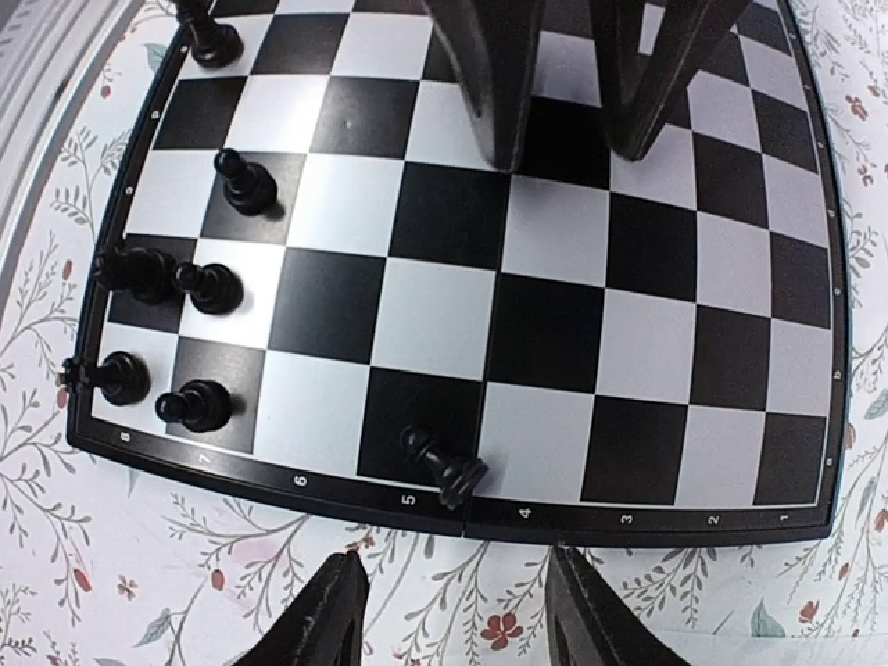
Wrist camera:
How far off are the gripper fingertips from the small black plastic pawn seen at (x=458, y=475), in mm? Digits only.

28

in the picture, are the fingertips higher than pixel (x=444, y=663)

yes

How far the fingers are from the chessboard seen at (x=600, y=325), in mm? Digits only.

80

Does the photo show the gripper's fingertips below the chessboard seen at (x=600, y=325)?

yes

